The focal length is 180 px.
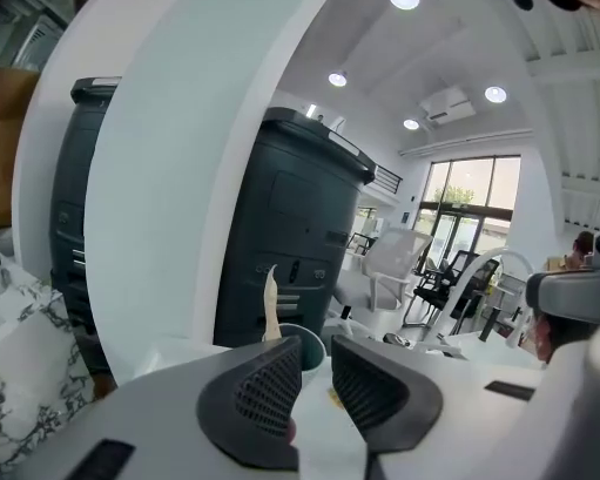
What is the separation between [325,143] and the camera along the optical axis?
491 mm

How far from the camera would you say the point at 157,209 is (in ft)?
0.652

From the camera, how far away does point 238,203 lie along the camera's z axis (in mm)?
490

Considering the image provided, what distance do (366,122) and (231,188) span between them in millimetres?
6189

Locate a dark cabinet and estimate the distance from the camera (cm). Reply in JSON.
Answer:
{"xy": [296, 220], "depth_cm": 56.2}

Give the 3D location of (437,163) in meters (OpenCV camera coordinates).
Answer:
(4.472, -2.625, 4.654)

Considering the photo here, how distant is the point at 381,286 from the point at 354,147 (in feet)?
2.586

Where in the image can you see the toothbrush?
(270, 301)

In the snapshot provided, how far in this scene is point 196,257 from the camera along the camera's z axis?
22.7 centimetres

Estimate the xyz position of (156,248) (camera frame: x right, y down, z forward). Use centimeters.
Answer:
(-19.4, 0.9, 20.8)

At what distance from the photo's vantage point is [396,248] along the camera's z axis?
110.3cm

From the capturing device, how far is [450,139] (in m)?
3.682

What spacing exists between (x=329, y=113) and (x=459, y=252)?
17.288ft

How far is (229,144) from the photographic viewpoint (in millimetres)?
218

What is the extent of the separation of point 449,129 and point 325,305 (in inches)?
253.68

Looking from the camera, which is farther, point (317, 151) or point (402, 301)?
point (402, 301)

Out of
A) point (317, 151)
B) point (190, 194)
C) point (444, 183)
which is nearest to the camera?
point (190, 194)

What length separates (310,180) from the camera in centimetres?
54.7

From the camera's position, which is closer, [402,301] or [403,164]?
[402,301]
